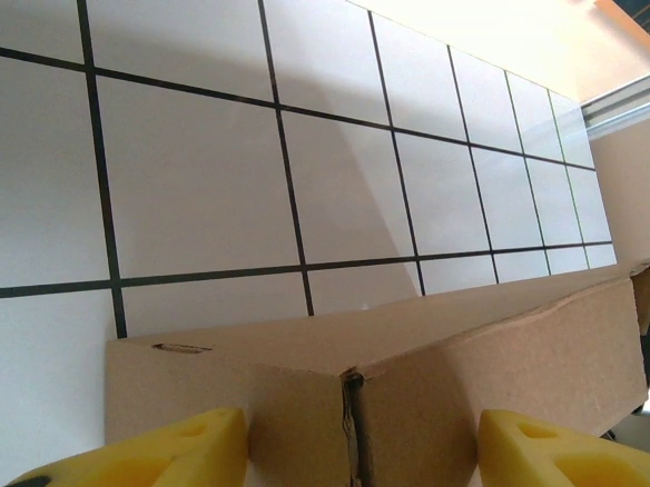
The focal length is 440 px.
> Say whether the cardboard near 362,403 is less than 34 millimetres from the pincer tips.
yes
